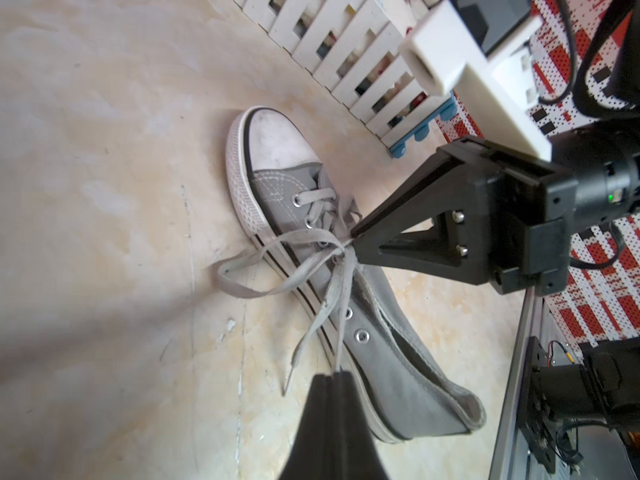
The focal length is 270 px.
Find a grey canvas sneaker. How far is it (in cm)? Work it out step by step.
Position in the image: (297, 219)
Opposite edges: (226, 148), (409, 438)
Size in the image = sqrt((409 - 226)^2 + (438 - 148)^2) = 343 px
True size: about 21.5 cm
Depth = focal length * true size / size in the image = 270 * 21.5 / 343 = 16.9 cm
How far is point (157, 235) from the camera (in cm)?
15.4
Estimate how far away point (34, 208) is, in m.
0.12
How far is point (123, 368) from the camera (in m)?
0.12
